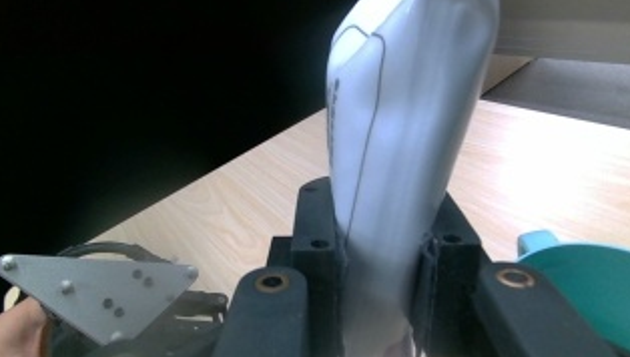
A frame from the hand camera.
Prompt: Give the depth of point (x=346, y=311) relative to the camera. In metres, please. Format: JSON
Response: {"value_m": 0.084}

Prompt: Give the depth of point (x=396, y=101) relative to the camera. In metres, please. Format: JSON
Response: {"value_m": 0.069}

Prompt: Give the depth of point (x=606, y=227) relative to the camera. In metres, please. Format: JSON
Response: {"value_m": 0.333}

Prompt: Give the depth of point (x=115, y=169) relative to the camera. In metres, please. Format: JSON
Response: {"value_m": 1.221}

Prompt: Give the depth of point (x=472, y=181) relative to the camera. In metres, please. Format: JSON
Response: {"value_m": 0.431}

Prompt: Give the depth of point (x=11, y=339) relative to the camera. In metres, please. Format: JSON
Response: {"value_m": 0.247}

